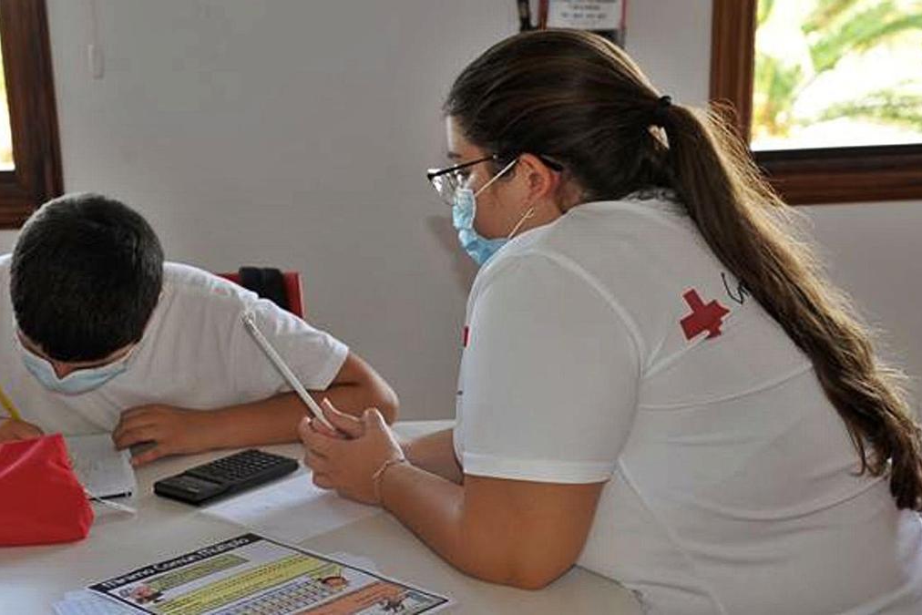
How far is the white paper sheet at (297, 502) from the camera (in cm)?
131.6
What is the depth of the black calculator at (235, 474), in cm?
140.5
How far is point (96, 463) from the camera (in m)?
1.46
